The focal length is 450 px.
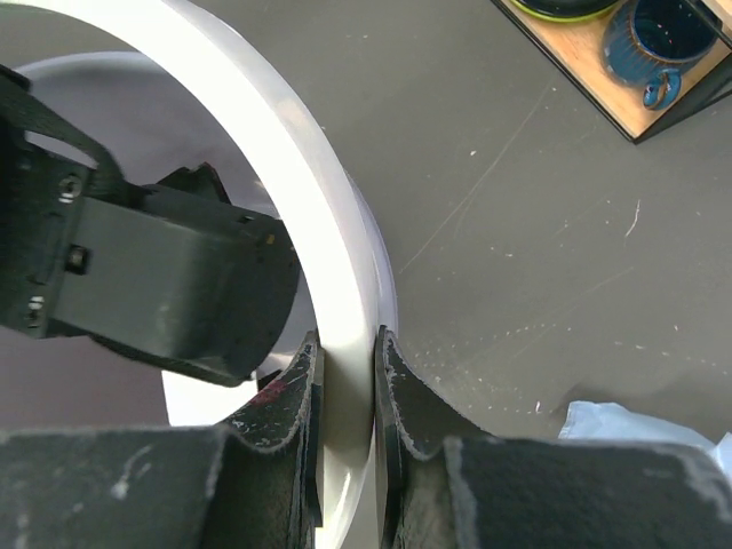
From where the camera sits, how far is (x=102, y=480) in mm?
31

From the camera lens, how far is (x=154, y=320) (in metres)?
0.121

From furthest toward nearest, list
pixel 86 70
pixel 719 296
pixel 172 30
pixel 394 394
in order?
pixel 719 296, pixel 86 70, pixel 172 30, pixel 394 394

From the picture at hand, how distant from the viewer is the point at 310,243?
0.118 m

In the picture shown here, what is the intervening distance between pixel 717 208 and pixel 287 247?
0.502 metres

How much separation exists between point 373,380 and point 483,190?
38.2 centimetres

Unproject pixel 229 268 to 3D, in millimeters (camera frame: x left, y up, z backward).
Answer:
(38, 3, -123)

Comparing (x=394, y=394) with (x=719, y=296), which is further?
(x=719, y=296)

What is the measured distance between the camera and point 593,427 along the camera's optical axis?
43.1cm

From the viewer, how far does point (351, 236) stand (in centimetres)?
12.2

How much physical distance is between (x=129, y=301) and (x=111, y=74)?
11.1 centimetres

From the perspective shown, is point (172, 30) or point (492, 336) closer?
point (172, 30)

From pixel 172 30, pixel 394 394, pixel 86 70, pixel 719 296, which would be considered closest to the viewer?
pixel 394 394

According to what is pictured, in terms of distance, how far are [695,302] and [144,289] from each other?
52.6 cm

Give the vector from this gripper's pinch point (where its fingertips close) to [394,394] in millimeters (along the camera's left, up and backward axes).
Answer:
(-9, -3, 58)

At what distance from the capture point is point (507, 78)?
46.7cm

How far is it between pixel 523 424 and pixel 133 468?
1.621ft

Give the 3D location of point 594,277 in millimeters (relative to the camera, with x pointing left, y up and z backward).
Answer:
(-238, 1, -464)

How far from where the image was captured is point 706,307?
1.506 feet

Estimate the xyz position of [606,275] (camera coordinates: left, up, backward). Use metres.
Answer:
(-0.251, 0.003, -0.463)

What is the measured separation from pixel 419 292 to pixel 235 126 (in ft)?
1.227

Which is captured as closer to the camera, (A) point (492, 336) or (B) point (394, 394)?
(B) point (394, 394)

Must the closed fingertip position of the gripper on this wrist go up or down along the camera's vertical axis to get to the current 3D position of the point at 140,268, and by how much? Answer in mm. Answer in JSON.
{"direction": "up", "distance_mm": 23}

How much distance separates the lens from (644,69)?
40.1 centimetres

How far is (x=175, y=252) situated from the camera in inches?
4.73

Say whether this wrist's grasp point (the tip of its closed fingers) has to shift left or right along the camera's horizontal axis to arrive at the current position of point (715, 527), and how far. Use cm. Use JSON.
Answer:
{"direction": "right", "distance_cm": 2.7}

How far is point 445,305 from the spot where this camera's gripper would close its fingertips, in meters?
0.335
